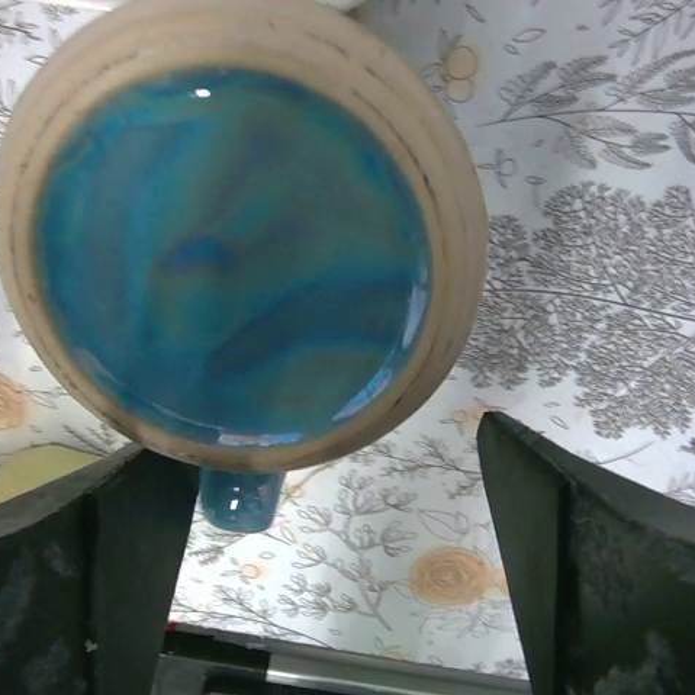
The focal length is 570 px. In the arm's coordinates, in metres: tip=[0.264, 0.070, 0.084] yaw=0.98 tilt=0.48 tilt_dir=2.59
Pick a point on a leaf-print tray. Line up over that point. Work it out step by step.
Leaf-print tray: pixel (633, 126)
Where the gripper would land: (343, 329)
Offset right in the picture: about 0.096 m
Offset up in the picture: about 0.072 m
Picture right, in the arm's axes = (cos(yaw), sin(yaw)) = (cos(0.98), sin(0.98)) = (0.557, 0.830)
Picture up, in the arm's axes = (-sin(yaw), cos(yaw)) = (-0.830, 0.557)
Move = offset right * picture right + offset up * picture up = 0.096 * (0.557, 0.830) + 0.072 * (-0.830, 0.557) = (-0.006, 0.120) m
Goal = tip + move = (0.264, 0.070) + (-0.006, 0.120) = (0.258, 0.190) m
Length of the move = sqrt((-0.006)^2 + 0.120^2) = 0.120 m
Lined up before the move (within 0.02 m)? 0.120 >= 0.02, so no
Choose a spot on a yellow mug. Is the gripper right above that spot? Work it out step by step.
Yellow mug: pixel (34, 467)
Where the gripper would land: (343, 329)
Offset right in the picture: about -0.132 m
Offset up in the picture: about -0.061 m
Picture right, in the arm's axes = (cos(yaw), sin(yaw)) = (cos(0.98), sin(0.98)) = (0.557, 0.830)
Picture up, in the arm's axes = (-sin(yaw), cos(yaw)) = (-0.830, 0.557)
Move = offset right * picture right + offset up * picture up = -0.132 * (0.557, 0.830) + (-0.061) * (-0.830, 0.557) = (-0.023, -0.144) m
Goal = tip + move = (0.264, 0.070) + (-0.023, -0.144) = (0.241, -0.074) m
Length of the move = sqrt((-0.023)^2 + (-0.144)^2) = 0.146 m
Lined up (within 0.02 m)? 0.146 >= 0.02, so no
